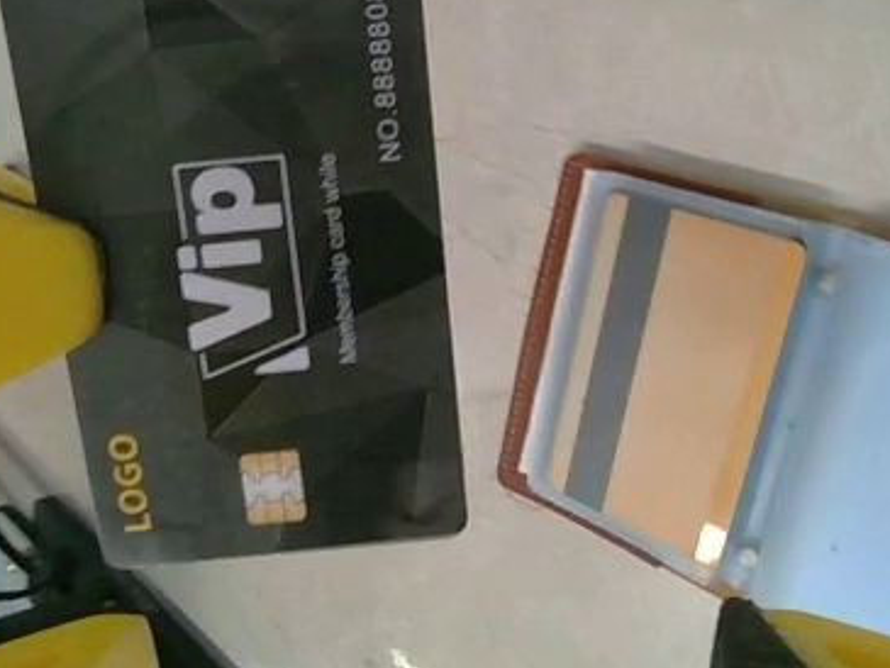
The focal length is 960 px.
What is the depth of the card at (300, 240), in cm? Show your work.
Actual size ≈ 4.6 cm
Edge pixels: (106, 259), (441, 227)
Apparent size = sqrt((441 - 106)^2 + (259 - 227)^2) = 337 px
Depth = focal length * actual size / apparent size = 960 * 4.6 / 337 = 13.1 cm
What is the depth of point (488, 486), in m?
0.31
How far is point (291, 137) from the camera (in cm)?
12.7
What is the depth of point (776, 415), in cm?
22.8
